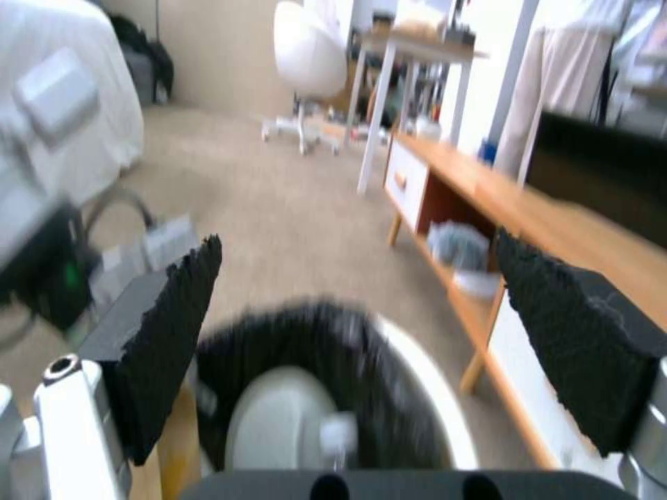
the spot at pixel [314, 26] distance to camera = 2.5 m
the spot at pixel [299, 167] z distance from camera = 2.4 m
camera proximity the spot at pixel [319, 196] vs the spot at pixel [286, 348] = the spot at pixel [286, 348]
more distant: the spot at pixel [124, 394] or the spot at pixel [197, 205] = the spot at pixel [197, 205]
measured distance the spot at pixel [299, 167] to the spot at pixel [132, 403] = 2.4 m
